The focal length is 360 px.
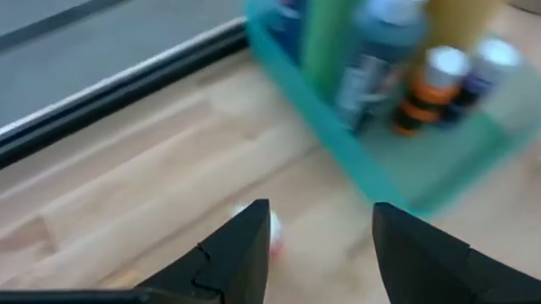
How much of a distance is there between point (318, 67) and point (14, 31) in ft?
5.39

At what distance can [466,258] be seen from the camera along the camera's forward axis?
0.07 m

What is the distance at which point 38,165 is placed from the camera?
33.8cm

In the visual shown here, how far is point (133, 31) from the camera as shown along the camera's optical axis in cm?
150.3

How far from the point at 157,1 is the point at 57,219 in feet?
4.80

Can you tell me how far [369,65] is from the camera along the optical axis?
251mm

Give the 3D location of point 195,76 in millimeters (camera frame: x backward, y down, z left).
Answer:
(-379, -77, 76)

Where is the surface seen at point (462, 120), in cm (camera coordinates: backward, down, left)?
(-34.3, -3.1, -18.7)

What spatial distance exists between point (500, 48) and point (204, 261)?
0.30 metres

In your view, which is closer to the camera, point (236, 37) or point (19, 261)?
point (19, 261)

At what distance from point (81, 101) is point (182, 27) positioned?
127.1 centimetres

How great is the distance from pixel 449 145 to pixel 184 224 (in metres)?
0.26

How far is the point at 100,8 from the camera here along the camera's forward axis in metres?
1.55

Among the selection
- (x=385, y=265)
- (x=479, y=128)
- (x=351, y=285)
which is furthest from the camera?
(x=479, y=128)

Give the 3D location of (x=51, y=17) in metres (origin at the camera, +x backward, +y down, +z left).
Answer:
(-1.529, -0.553, 0.899)

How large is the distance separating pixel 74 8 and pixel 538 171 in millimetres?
1734

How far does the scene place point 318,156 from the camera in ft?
1.13

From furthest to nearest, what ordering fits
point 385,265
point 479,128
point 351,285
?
point 479,128 > point 351,285 > point 385,265

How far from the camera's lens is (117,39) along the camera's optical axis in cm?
148.6

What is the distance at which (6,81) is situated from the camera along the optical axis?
1.40 meters

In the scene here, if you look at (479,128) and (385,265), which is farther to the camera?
(479,128)

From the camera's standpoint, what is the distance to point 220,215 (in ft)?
1.05

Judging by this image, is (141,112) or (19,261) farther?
(141,112)
